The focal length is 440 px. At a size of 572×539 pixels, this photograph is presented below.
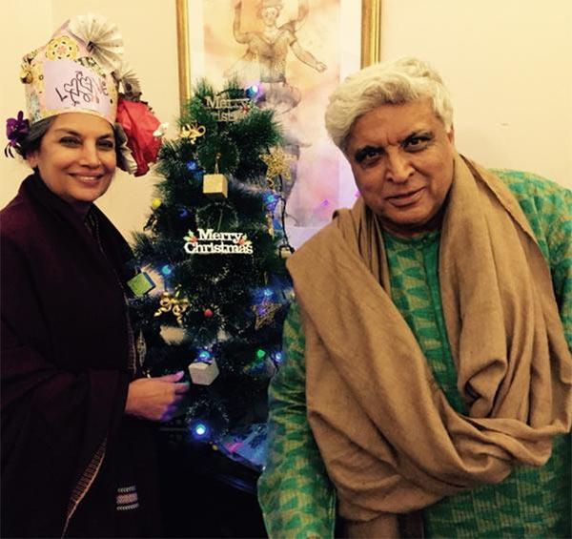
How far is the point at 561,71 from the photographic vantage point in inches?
52.2

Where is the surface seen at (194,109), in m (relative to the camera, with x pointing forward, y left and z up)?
(1.26, 0.26, 0.46)

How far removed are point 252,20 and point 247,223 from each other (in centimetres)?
85

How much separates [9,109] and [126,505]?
157cm

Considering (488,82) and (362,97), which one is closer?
(362,97)

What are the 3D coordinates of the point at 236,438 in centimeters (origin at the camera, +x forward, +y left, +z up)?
(148, 17, -57)

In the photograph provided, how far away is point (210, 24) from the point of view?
1.67 metres

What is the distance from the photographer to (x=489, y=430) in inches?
34.7

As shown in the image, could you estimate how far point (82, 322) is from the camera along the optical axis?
1161 mm

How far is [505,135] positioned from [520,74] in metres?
0.18

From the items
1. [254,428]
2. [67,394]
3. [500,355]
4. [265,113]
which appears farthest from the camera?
[254,428]

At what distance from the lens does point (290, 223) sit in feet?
5.55

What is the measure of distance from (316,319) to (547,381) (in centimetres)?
49

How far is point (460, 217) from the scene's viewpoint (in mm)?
957

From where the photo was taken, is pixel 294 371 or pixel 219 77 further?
pixel 219 77

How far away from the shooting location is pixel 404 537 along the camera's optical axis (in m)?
1.01

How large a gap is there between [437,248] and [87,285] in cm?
91

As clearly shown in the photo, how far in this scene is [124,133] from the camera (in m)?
1.34

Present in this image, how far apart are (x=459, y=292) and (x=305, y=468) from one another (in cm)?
53

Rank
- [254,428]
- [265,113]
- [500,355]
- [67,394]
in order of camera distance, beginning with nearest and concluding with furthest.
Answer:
1. [500,355]
2. [67,394]
3. [265,113]
4. [254,428]

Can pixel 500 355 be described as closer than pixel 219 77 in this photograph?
Yes

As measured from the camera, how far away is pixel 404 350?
93cm

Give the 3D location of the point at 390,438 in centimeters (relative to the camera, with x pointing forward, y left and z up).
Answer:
(93, -22, -36)
